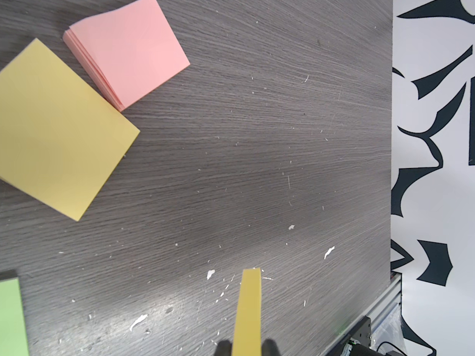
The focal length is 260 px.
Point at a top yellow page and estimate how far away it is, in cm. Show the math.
Position in the image: (36, 128)
Edge pixels: (3, 179), (76, 74)
Span in pixels = √((76 - 3)² + (179 - 74)²) = 128 px
Actual span ≈ 7.4 cm
Depth = focal length · actual span / span in pixels = 260 · 7.4 / 128 = 15.0 cm
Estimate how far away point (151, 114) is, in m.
0.208
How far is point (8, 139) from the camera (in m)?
0.143
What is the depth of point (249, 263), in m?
0.294
